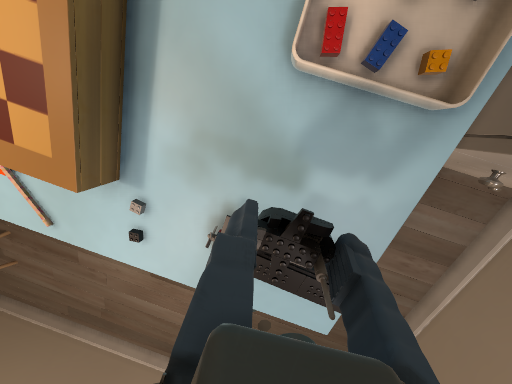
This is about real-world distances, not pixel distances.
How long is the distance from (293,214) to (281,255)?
3.3cm

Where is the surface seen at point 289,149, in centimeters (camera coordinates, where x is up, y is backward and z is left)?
(4.8, -20.6, -3.8)

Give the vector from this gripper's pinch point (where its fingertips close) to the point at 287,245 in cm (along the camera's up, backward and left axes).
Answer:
(-1.5, 2.4, -2.4)

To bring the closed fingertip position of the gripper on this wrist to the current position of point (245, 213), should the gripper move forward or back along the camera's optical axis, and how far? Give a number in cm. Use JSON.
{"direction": "back", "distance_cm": 2.9}

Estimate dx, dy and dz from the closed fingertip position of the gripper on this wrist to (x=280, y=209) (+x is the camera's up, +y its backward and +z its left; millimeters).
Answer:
(8, 4, -21)

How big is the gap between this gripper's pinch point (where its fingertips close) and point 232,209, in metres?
0.097

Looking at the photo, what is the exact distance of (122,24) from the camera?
18.6 centimetres

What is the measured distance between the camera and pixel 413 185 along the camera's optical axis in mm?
200

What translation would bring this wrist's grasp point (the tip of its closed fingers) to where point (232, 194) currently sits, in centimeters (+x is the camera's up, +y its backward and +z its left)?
(1.9, -8.6, 2.8)

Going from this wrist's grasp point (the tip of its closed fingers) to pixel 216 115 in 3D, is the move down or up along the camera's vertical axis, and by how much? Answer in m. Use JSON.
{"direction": "up", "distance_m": 0.108}

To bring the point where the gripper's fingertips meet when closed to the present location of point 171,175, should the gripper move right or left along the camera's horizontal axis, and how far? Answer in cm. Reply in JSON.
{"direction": "left", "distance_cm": 10.8}

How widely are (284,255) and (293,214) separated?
33mm

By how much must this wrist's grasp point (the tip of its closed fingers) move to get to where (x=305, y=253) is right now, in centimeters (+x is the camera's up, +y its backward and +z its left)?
(-2.0, 2.6, -3.5)

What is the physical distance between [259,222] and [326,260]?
0.059 m

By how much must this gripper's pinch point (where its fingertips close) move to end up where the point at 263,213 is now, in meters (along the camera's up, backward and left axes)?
(0.005, 0.006, -0.008)

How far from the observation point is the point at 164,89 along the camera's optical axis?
20.5 cm

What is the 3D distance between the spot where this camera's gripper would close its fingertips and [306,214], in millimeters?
49

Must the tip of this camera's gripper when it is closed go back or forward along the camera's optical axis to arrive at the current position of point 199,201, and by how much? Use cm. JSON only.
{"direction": "forward", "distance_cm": 9.6}

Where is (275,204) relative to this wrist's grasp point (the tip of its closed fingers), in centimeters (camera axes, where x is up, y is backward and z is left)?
(0.6, -8.2, -2.7)

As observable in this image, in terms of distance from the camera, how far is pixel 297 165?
211mm
